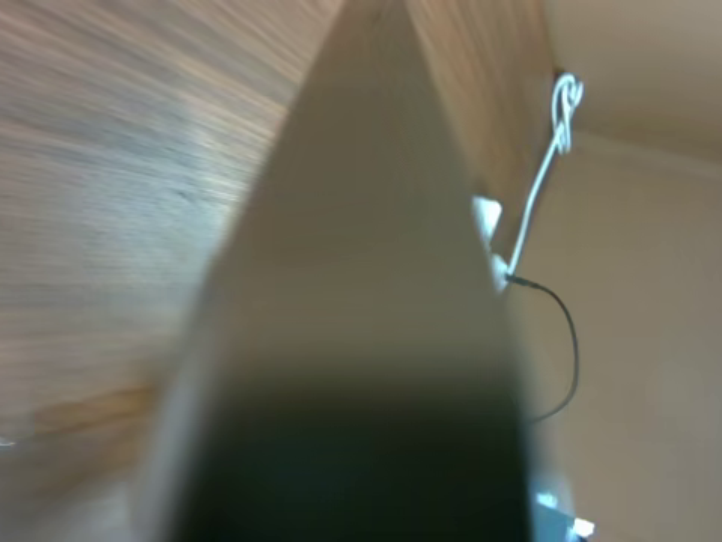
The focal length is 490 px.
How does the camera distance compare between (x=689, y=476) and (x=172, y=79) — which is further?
(x=689, y=476)

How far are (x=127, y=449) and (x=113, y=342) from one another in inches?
2.33

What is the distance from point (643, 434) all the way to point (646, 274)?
0.271 m

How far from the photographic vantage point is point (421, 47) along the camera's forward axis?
0.336 metres

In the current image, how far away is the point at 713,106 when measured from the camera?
605mm

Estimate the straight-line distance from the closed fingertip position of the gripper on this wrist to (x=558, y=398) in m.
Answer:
0.876

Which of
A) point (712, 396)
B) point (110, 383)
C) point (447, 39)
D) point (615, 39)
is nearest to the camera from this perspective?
point (110, 383)

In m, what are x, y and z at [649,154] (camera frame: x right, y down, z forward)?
(0.490, -0.198, 0.812)

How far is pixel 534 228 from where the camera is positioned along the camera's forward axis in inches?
35.67

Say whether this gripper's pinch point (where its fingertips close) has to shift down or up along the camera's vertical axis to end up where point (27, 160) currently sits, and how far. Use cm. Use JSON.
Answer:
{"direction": "up", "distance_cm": 6.8}

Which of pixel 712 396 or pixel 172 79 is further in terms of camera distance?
pixel 712 396

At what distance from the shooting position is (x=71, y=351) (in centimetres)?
18.6

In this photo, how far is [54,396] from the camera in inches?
7.33

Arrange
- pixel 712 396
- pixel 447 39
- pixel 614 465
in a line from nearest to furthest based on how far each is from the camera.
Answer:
pixel 447 39 < pixel 712 396 < pixel 614 465

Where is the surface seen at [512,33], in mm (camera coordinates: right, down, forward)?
(149, -233, 473)

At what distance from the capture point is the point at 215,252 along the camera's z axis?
23.3 centimetres

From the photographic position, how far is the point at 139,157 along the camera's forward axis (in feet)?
0.601

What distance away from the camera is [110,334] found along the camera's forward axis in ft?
0.651

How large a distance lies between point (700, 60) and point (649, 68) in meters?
0.058

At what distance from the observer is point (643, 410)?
80.9cm

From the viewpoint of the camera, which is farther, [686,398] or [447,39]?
[686,398]

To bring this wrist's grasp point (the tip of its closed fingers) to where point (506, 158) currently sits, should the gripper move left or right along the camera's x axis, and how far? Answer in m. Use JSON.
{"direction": "right", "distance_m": 0.178}

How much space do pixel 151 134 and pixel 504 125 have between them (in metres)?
0.457

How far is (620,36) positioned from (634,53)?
1.52 inches

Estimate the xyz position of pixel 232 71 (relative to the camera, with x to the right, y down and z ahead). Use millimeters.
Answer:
(-54, -84, 206)

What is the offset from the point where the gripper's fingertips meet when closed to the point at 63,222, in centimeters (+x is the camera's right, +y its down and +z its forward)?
(-10.2, -5.1, 7.2)

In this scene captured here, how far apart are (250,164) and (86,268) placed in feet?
0.286
